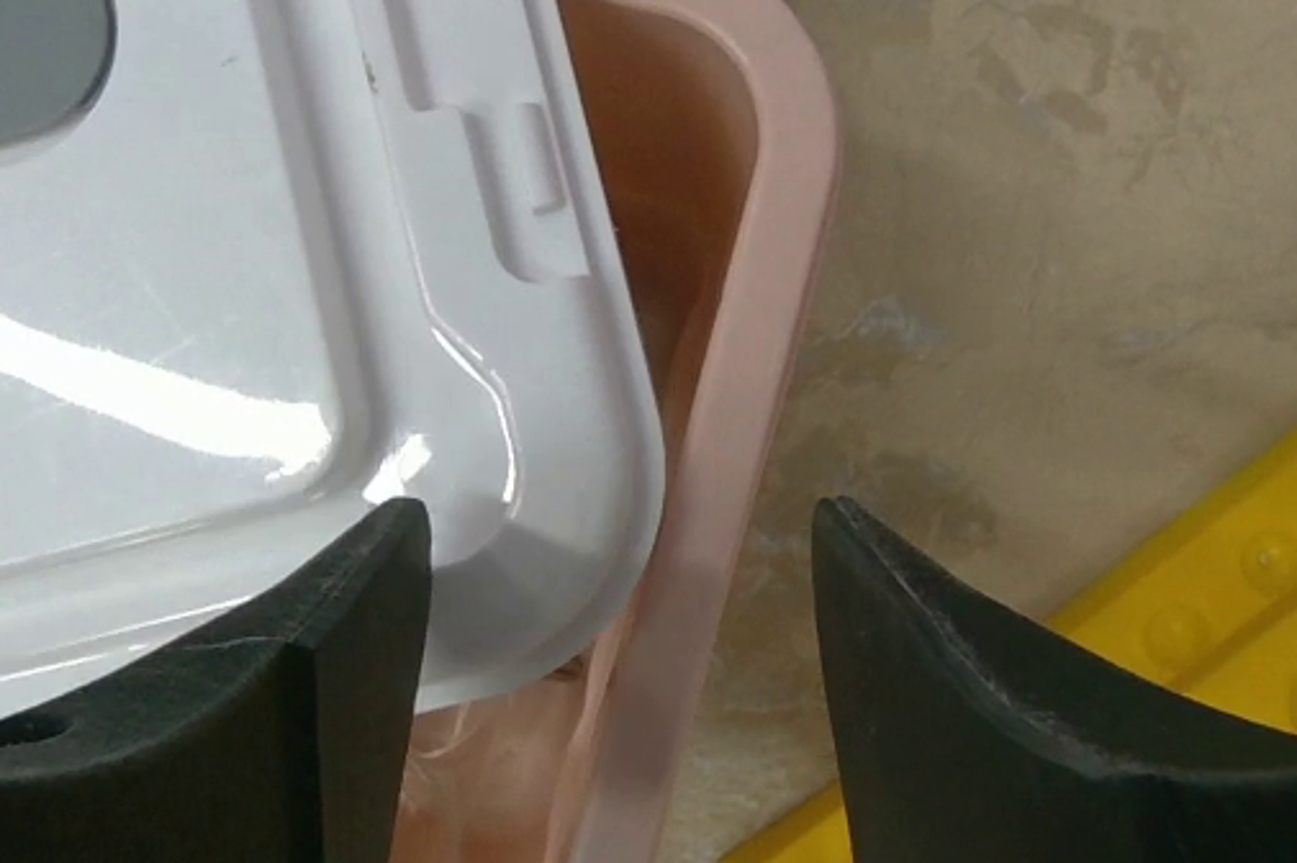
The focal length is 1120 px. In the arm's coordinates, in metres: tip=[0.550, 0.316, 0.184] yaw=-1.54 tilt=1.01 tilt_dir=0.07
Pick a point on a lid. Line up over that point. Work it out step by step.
Lid: at (70, 258)
Going straight down, the gripper lands at: (619, 517)
Gap right in the picture ≈ -0.078 m
Gap up in the picture ≈ 0.036 m
Picture right, in the arm's axes = (cos(yaw), sin(yaw)) = (cos(-1.54), sin(-1.54)) = (0.031, -1.000)
Picture up, in the arm's axes = (-sin(yaw), cos(yaw)) = (1.000, 0.031)
Move = gap right × picture right + gap up × picture up = -0.078 × (0.031, -1.000) + 0.036 × (1.000, 0.031) = (0.034, 0.079) m
Target = tip + move = (0.550, 0.316) + (0.034, 0.079) = (0.584, 0.395) m
Length of the move = √(0.034² + 0.079²) = 0.086 m
Lined up before the move (within 0.02 m)? 0.086 ≥ 0.02, so no
